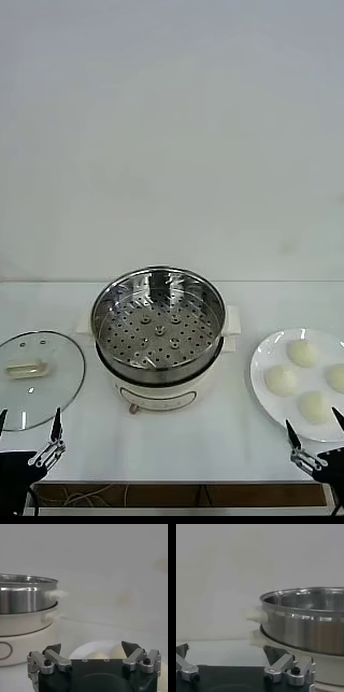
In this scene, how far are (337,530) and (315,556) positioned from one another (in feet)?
0.365

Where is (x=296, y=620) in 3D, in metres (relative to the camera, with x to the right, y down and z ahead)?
(0.063, 0.021, 0.368)

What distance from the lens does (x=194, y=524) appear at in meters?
0.698

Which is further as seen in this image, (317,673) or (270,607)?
(270,607)

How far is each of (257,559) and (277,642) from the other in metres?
0.427

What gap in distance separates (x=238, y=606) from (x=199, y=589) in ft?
0.550

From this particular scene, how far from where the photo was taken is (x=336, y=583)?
779 millimetres

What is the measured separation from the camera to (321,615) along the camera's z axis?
1.137 feet

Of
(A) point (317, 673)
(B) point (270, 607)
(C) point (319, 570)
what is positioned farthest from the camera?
(C) point (319, 570)

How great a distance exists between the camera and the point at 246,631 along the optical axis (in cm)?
79.3

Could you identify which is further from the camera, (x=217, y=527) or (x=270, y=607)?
(x=217, y=527)

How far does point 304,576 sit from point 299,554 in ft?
0.267

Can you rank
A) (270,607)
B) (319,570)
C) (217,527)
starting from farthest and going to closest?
1. (319,570)
2. (217,527)
3. (270,607)

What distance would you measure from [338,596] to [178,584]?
1.833ft

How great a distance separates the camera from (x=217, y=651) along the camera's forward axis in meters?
0.676

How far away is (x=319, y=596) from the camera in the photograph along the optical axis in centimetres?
57.7

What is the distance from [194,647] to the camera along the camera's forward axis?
2.328ft

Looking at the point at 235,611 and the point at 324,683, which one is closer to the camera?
the point at 324,683

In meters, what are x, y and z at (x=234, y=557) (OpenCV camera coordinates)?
(-0.097, -0.193, 0.737)

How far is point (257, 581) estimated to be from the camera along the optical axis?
29.94 inches

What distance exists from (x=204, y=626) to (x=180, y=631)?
106 mm

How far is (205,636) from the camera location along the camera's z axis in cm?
77.9

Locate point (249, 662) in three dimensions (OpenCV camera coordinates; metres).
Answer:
(-0.037, 0.170, 0.619)
